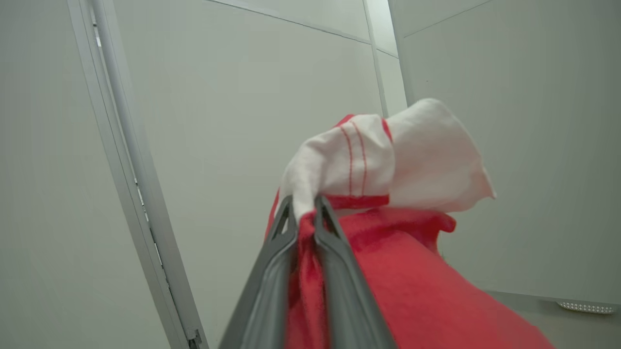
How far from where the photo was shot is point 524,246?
712 millimetres

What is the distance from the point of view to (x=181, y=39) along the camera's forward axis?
50.7 cm

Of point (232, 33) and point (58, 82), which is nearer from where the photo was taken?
point (58, 82)

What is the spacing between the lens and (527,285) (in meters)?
0.730

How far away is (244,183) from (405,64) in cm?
65.7

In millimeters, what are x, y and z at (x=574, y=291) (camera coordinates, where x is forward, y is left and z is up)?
(644, -763, -308)

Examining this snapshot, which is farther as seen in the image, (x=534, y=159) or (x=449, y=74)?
(x=449, y=74)

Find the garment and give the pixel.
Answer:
(388, 271)

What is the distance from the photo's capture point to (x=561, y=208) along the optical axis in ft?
2.076

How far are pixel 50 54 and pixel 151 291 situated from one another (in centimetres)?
44.5

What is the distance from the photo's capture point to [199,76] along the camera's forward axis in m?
0.538

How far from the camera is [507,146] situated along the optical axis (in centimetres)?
67.5

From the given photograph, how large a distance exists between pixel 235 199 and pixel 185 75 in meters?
0.300

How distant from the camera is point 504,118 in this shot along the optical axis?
2.190ft

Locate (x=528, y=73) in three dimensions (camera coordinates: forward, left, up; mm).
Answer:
(620, -591, 304)

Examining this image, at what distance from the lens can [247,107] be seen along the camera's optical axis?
0.627m

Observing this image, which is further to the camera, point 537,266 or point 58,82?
point 537,266

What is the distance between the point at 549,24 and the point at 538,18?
1.25 inches
